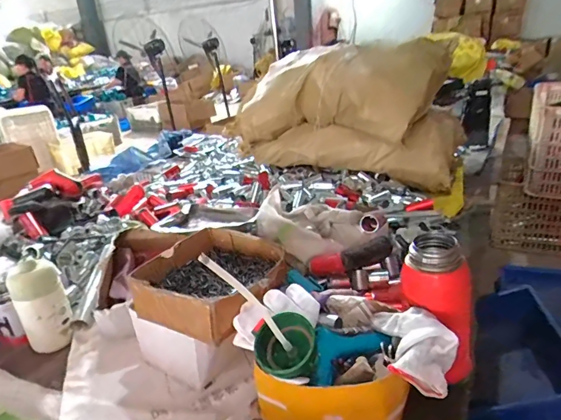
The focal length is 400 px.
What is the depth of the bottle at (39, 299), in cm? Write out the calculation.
Endpoints: (26, 257), (57, 351)
Physical size ≈ 15.3 cm
Size in pixels = sqrt((57 - 26)^2 + (351 - 257)^2) = 99 px
Distance = focal length * physical size / size in pixels = 400 * 15.3 / 99 = 61.8 cm
